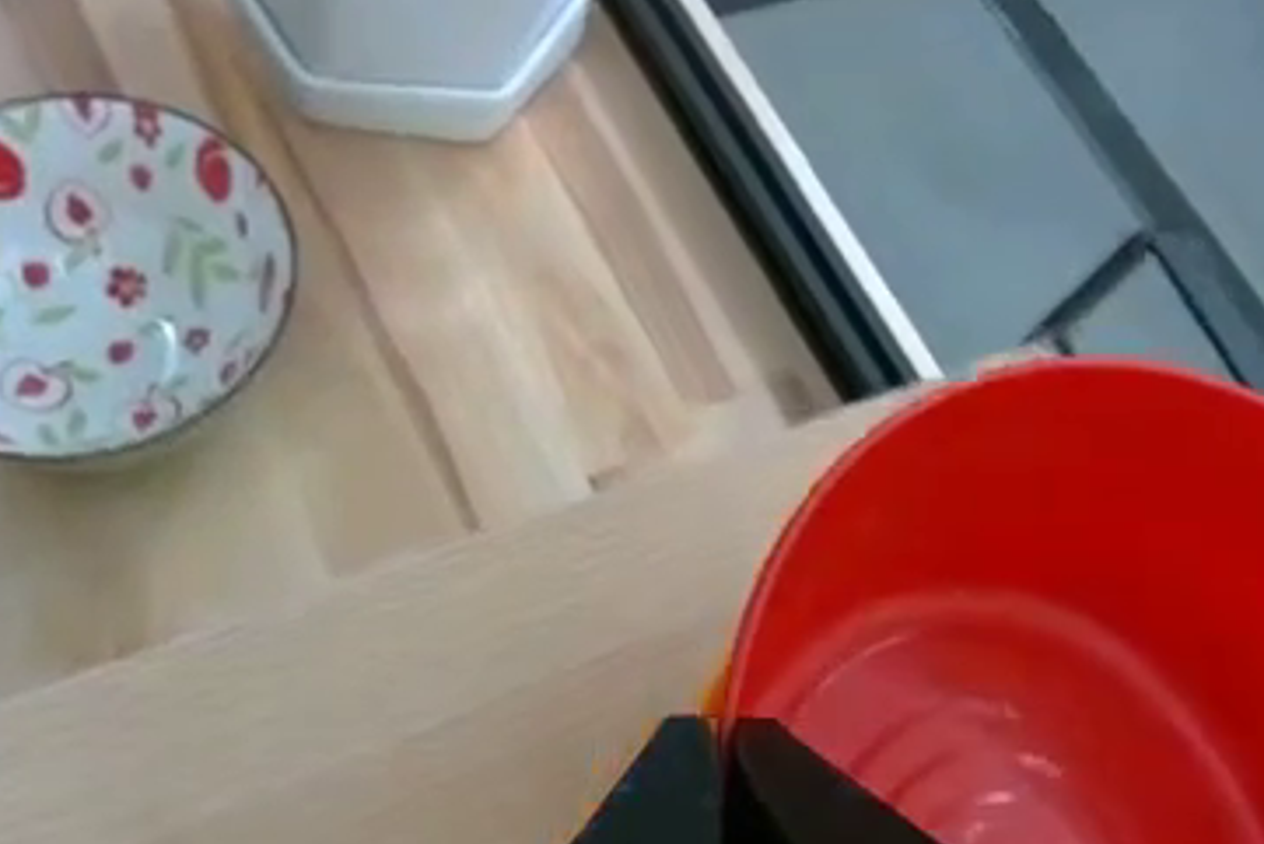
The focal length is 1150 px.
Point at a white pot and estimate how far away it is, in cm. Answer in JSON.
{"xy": [418, 47], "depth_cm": 37.4}
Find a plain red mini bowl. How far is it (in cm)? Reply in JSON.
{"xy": [1125, 628], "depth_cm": 16.4}
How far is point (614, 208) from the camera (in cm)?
41.5
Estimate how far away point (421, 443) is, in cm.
37.0
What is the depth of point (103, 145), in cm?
34.0
